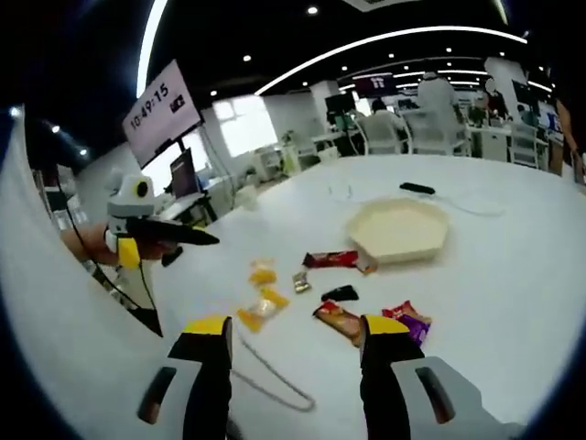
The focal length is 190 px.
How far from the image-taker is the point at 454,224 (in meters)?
0.303

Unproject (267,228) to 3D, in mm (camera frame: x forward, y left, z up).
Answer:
(550, 81, -3)

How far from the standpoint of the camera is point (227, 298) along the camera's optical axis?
1.100 ft

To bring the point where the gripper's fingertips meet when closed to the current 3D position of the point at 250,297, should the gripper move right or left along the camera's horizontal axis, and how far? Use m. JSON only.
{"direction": "left", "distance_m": 0.092}

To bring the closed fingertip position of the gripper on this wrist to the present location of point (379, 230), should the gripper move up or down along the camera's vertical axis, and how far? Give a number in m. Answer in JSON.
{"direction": "up", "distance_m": 0.049}

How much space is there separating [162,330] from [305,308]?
30.0 centimetres

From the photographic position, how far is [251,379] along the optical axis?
0.595 ft

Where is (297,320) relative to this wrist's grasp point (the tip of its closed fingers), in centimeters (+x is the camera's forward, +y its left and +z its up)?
(12.6, 1.0, -7.6)

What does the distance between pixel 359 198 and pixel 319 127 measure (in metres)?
6.043

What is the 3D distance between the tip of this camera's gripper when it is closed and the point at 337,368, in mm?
118

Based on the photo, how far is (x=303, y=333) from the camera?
0.758 feet

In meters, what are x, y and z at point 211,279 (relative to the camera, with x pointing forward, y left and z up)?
(0.406, 0.194, -0.118)

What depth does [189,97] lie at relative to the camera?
0.550 meters

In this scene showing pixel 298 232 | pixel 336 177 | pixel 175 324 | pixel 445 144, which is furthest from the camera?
pixel 445 144

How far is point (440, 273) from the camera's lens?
0.229 metres

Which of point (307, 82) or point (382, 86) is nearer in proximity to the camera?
point (382, 86)

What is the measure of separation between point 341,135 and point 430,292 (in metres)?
4.037

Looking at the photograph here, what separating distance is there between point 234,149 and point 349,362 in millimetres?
5119

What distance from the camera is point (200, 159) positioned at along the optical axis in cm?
406.4

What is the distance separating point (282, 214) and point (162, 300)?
1.418 feet

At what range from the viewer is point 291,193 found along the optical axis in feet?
2.543

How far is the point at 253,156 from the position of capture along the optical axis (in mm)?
4733

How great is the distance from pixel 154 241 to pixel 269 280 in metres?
0.211

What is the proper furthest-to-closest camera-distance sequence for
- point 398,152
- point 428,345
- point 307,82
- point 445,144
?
point 307,82 > point 398,152 > point 445,144 > point 428,345

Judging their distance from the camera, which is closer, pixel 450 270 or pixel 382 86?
pixel 450 270

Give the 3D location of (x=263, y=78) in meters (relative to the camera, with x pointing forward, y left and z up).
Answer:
(3.673, 0.810, 3.653)

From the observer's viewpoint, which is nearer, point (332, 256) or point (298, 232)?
point (332, 256)
